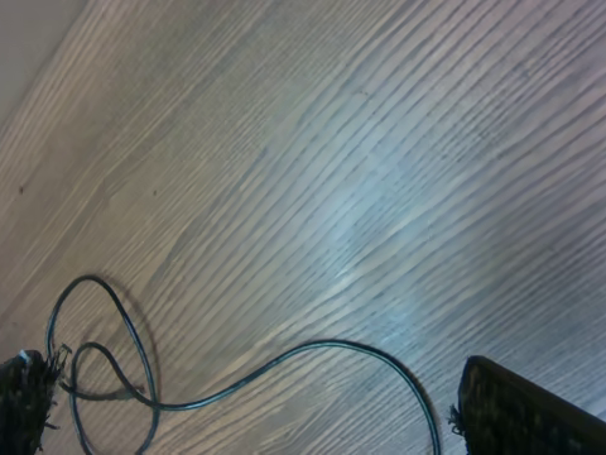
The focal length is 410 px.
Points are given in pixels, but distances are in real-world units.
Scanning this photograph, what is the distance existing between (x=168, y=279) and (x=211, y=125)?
0.148 m

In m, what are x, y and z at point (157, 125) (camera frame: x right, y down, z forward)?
(-0.138, -0.096, 0.375)

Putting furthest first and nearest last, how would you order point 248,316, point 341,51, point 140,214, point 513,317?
point 140,214 → point 248,316 → point 341,51 → point 513,317

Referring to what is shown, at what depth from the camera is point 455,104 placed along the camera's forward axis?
0.991ft

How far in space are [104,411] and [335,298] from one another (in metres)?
0.273

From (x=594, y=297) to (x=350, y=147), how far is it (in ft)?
0.621

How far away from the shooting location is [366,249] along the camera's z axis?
1.056 feet

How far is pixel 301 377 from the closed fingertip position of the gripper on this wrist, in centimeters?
26.0

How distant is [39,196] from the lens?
0.421 metres

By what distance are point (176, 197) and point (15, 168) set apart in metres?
0.220

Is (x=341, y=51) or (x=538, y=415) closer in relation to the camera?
(x=538, y=415)

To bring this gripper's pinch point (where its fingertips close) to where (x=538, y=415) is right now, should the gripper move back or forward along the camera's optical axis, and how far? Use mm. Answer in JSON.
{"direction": "back", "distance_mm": 21}

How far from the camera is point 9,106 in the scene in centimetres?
42.8

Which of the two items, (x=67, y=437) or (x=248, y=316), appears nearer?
(x=248, y=316)

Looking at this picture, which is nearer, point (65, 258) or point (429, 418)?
point (429, 418)

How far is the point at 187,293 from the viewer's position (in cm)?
36.9

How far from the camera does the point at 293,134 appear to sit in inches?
13.27

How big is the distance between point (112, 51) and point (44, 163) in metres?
0.144

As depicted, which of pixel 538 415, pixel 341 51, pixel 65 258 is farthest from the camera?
pixel 65 258

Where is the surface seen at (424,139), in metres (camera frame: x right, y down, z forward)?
(0.088, -0.064, 0.308)

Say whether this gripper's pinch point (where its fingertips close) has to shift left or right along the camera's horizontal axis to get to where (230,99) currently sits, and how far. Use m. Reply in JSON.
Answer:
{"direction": "left", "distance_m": 0.054}

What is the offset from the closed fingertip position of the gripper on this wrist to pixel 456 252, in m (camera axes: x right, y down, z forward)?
(0.118, -0.017, 0.209)

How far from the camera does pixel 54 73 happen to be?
41.1 cm

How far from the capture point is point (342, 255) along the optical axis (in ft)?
1.074

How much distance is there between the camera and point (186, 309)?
0.370 m

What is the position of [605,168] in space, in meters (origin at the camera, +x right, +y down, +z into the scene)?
(0.191, -0.037, 0.278)
